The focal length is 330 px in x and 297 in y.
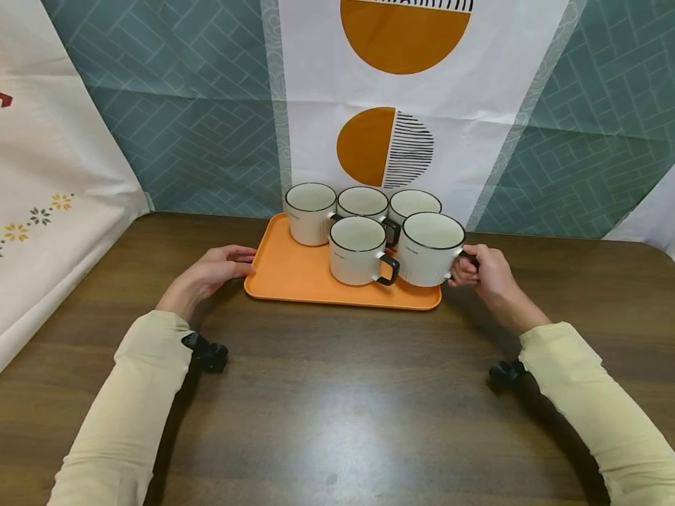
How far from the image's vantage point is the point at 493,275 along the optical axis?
0.392 meters

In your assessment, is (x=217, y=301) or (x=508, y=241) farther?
(x=508, y=241)

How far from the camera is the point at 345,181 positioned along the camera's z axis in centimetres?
57.2

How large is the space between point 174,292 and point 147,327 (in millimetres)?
61

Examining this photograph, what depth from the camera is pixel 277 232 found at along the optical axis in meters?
0.608

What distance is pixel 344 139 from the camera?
51.6 centimetres

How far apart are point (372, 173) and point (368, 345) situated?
12.06 inches

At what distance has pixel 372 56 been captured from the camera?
0.428 m

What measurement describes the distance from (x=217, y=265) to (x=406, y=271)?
0.871 ft

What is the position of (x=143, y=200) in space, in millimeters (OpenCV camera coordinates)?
(-344, -103, 619)

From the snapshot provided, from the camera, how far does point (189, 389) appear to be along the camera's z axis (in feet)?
1.365

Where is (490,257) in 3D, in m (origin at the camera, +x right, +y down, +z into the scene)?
(0.190, 0.007, 0.398)

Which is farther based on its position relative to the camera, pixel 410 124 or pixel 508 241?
pixel 508 241

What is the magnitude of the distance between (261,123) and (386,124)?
187mm

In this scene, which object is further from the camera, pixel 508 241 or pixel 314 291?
pixel 508 241

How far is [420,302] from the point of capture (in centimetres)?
49.6

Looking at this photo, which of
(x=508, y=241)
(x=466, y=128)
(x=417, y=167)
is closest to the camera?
(x=466, y=128)

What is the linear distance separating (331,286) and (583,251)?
1.567 feet

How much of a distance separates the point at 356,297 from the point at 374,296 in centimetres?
2.8

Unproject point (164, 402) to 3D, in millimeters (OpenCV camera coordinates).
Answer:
(-172, 166, 344)

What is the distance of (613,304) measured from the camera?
495mm

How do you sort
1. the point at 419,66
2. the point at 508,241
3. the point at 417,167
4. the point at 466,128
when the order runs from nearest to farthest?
the point at 419,66 < the point at 466,128 < the point at 417,167 < the point at 508,241

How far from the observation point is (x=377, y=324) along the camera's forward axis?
479 millimetres
